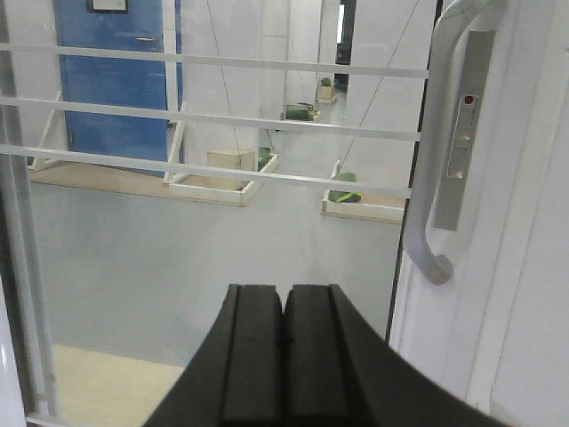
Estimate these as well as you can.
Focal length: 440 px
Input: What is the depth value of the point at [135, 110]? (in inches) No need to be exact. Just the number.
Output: 22
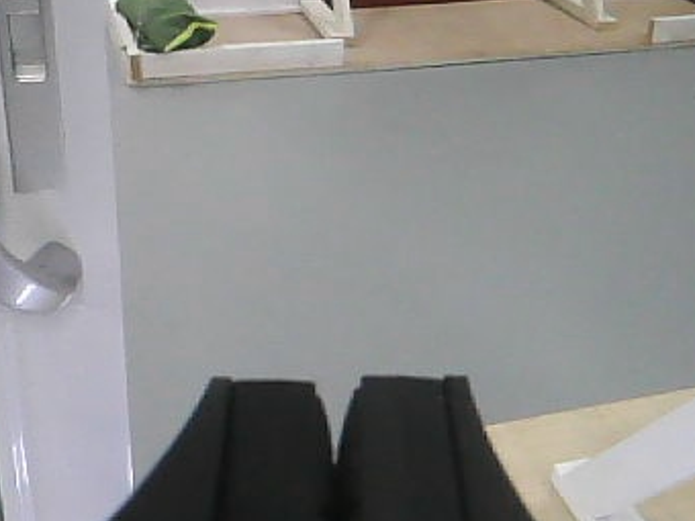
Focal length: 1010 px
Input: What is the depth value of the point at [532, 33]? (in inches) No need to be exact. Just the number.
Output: 127
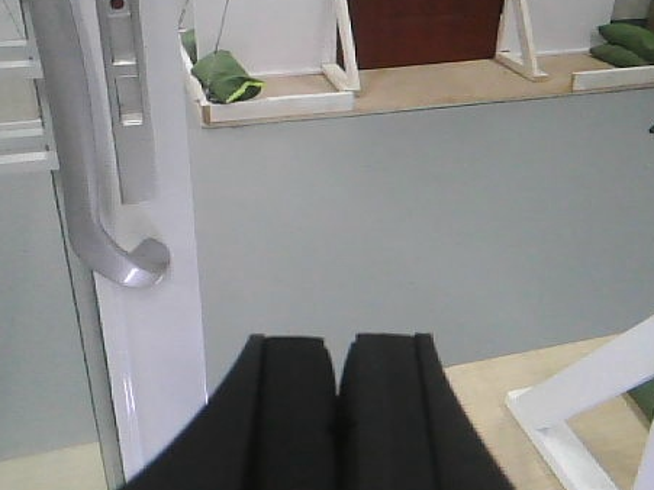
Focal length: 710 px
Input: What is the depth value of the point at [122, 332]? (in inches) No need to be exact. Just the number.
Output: 23
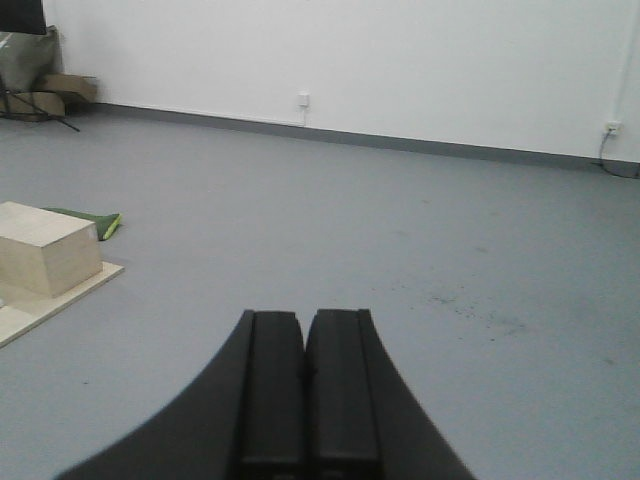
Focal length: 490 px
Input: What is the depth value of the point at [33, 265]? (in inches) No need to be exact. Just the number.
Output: 69
